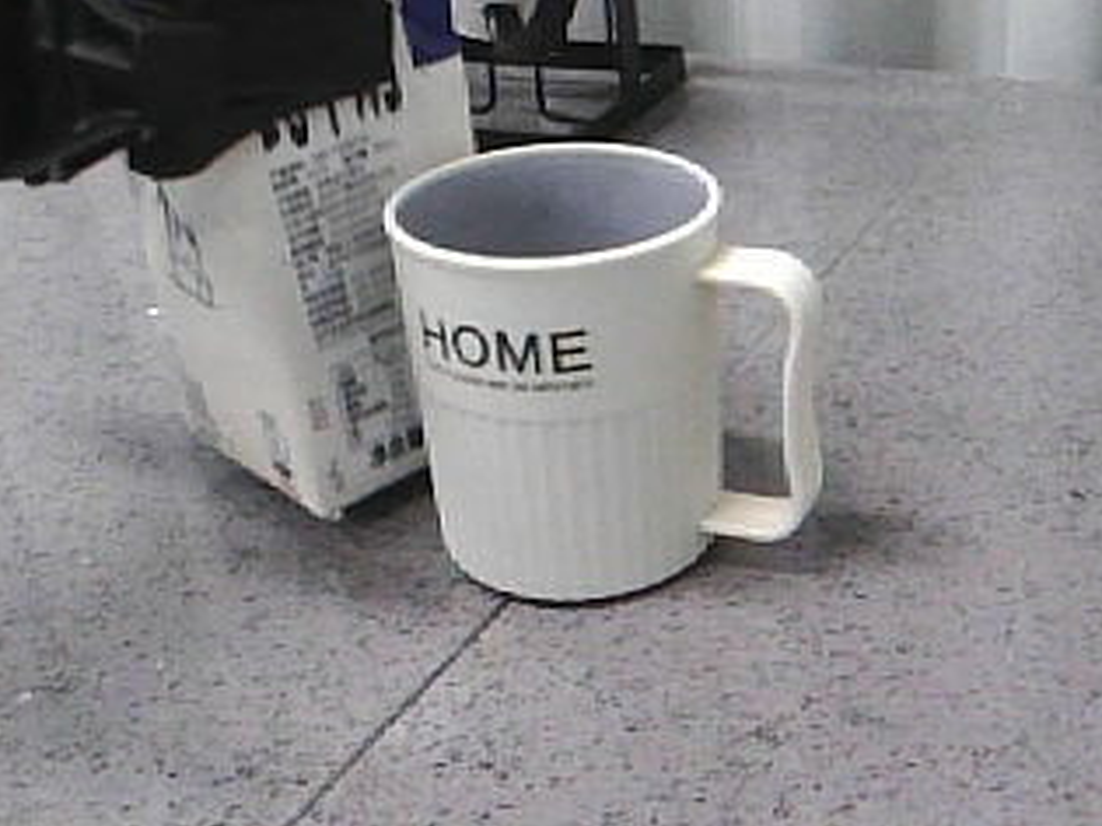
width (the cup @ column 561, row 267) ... 9.9 cm
